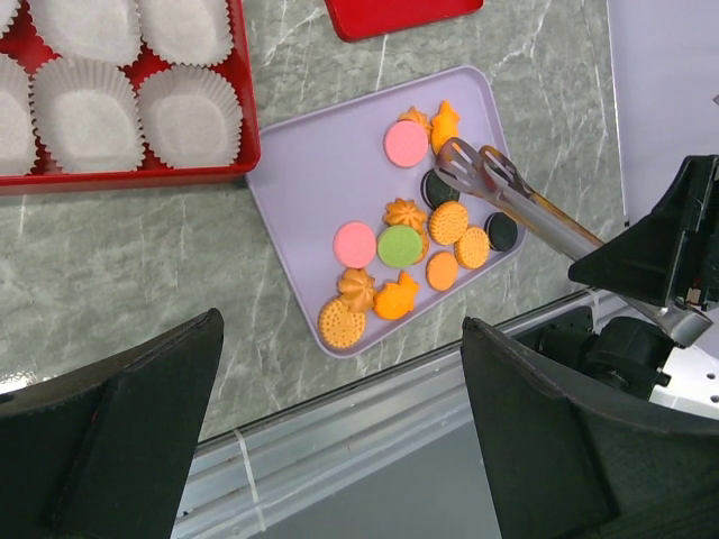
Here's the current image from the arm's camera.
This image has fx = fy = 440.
Measured in 3D, the distance from pixel 20,274 to pixel 311,429 is 10.4 in.
Measured in 3D, the distance from pixel 382,347 to pixel 257,403 is 5.3 in.
Measured in 3D, the distance from pixel 491,30 to pixel 690,60 is 13.0 in.
Comparing how far pixel 690,60 and pixel 311,429 are from the camera, the farther is pixel 690,60.
Looking through the camera, pixel 382,347 is about 17.7 in away.
The distance between the lens and pixel 20,274 is 11.6 in.
Seen from the camera, pixel 257,403 lies at a depth of 15.2 in.
